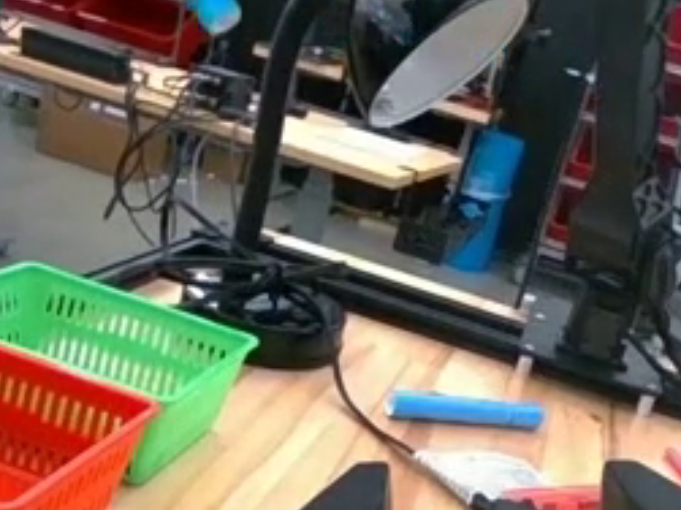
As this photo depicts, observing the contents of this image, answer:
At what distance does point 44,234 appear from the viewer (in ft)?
11.172

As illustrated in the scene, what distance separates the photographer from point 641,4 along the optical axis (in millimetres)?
592

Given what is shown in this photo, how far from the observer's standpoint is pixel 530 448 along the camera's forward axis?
58.9 centimetres

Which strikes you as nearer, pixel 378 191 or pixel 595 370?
pixel 595 370

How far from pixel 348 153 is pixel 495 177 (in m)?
2.570

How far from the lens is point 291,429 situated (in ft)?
1.762

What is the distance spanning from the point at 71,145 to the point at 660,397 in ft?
13.187

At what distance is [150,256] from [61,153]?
387.6 centimetres

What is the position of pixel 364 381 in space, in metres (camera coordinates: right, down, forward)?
(0.019, 0.092, 0.635)

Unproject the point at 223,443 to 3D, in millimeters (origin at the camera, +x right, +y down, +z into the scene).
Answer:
(-66, 108, 502)

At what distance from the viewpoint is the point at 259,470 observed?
48.1 cm

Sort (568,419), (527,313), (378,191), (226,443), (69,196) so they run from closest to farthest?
(226,443) → (568,419) → (527,313) → (378,191) → (69,196)

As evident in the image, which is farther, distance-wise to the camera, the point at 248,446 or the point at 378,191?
the point at 378,191

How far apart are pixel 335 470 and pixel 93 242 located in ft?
10.138

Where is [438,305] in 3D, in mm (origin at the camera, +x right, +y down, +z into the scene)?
(92, 48, 814)

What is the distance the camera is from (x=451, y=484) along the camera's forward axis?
499mm

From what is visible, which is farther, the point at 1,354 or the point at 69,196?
the point at 69,196

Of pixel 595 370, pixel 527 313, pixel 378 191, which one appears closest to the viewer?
pixel 595 370

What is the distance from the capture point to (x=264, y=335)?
616 mm

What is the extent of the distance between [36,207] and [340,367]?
10.851ft

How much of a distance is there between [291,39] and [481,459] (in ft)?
1.048

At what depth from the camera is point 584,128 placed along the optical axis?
4503 millimetres

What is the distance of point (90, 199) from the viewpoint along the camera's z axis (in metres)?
3.999
